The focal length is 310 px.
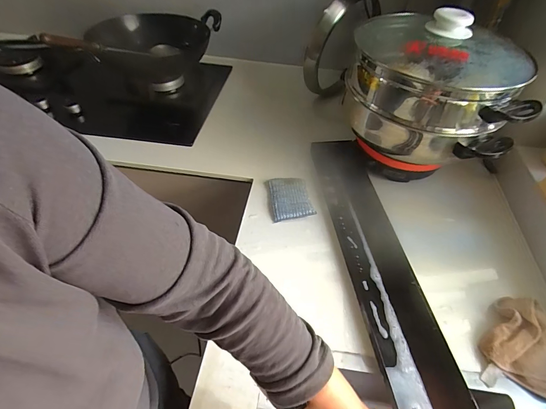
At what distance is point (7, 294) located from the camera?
0.557ft

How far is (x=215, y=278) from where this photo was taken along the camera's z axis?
0.282 metres

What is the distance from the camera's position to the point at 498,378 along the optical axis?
18.21 inches

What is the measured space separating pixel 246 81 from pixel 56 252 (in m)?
1.032

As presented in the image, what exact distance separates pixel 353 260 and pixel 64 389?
48.6 centimetres

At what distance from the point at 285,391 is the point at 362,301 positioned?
0.893 feet

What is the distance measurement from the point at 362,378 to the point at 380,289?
15.3cm

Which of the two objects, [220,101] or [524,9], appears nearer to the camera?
[524,9]

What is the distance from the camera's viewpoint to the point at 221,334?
0.301 meters

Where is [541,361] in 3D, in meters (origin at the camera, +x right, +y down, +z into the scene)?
(0.410, 0.240, 0.451)

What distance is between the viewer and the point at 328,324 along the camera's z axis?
1.687 feet

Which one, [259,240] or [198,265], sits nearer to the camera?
[198,265]

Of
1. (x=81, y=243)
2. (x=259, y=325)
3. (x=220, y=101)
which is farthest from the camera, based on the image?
(x=220, y=101)

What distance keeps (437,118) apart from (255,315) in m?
0.508

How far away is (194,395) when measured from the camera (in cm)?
45.3

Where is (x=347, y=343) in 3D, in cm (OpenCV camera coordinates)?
(12.2, 22.5, 49.6)

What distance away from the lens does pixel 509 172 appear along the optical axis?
0.697 m

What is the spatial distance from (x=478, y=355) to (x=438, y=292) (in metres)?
0.111

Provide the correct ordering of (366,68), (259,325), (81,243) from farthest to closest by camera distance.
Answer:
1. (366,68)
2. (259,325)
3. (81,243)

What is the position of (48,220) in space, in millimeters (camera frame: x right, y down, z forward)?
(-125, 9, 181)

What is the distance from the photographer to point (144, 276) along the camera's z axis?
23.7 centimetres

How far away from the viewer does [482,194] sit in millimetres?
728

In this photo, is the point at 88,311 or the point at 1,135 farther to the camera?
the point at 88,311
